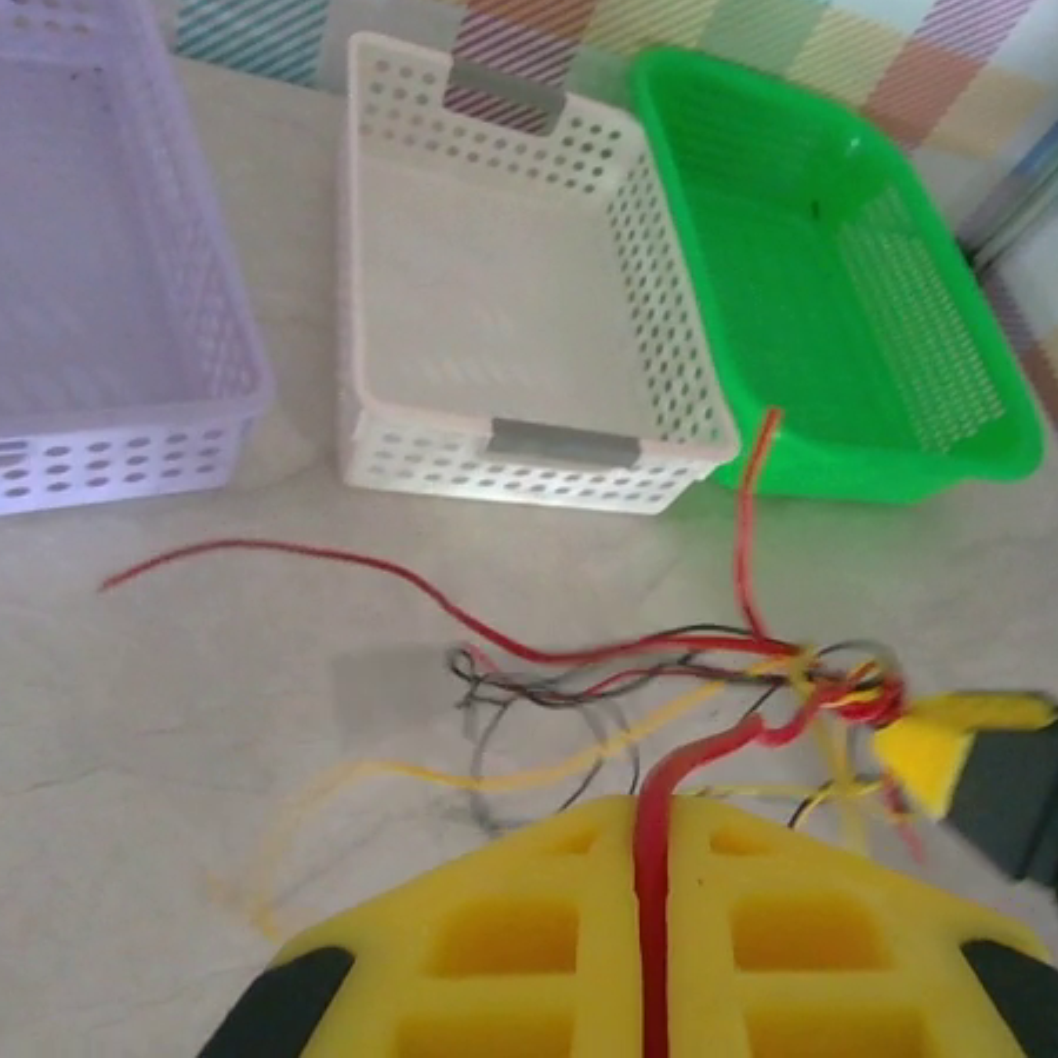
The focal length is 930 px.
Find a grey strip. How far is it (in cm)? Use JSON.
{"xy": [525, 440], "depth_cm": 44.3}
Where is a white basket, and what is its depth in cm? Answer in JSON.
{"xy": [525, 358], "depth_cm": 58.3}
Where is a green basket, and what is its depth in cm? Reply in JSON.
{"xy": [842, 306], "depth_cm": 77.4}
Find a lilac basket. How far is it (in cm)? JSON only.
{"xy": [85, 363], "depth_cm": 44.9}
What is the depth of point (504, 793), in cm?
43.2
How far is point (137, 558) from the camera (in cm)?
41.4
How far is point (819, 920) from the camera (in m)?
0.07
